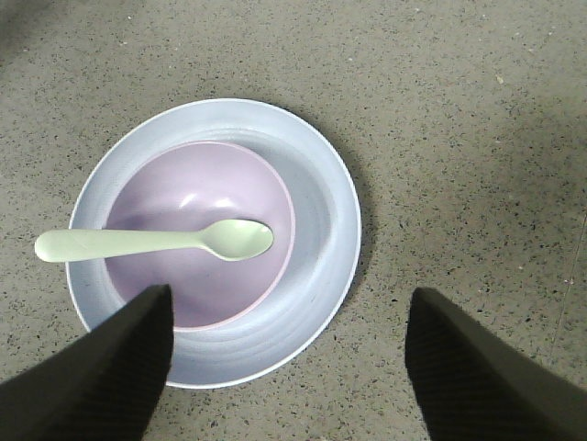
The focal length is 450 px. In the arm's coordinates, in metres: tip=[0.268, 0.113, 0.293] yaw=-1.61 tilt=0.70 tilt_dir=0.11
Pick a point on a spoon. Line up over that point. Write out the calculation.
Spoon: at (233, 239)
Where the gripper would land: (322, 342)
Gap right in the picture ≈ -0.065 m
Gap up in the picture ≈ 0.072 m
Picture right, in the arm's axes = (cos(yaw), sin(yaw)) = (cos(-1.61), sin(-1.61)) = (-0.039, -0.999)
Picture up, in the arm's axes = (-sin(yaw), cos(yaw)) = (0.999, -0.039)
Move = gap right × picture right + gap up × picture up = -0.065 × (-0.039, -0.999) + 0.072 × (0.999, -0.039) = (0.074, 0.062) m
Target = tip + move = (0.268, 0.113) + (0.074, 0.062) = (0.342, 0.175) m
Distance to move = √(0.074² + 0.062²) = 0.097 m
Lined up to begin with (within 0.02 m)? 0.097 ≥ 0.02, so no
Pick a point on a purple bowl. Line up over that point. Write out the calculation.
Purple bowl: at (203, 183)
Where the gripper would land: (322, 342)
Gap right in the picture ≈ -0.092 m
Gap up in the picture ≈ 0.117 m
Picture right, in the arm's axes = (cos(yaw), sin(yaw)) = (cos(-1.61), sin(-1.61)) = (-0.039, -0.999)
Picture up, in the arm's axes = (-sin(yaw), cos(yaw)) = (0.999, -0.039)
Move = gap right × picture right + gap up × picture up = -0.092 × (-0.039, -0.999) + 0.117 × (0.999, -0.039) = (0.120, 0.087) m
Target = tip + move = (0.268, 0.113) + (0.120, 0.087) = (0.388, 0.200) m
Distance to move = √(0.120² + 0.087²) = 0.148 m
Lined up to begin with (within 0.02 m)? 0.148 ≥ 0.02, so no
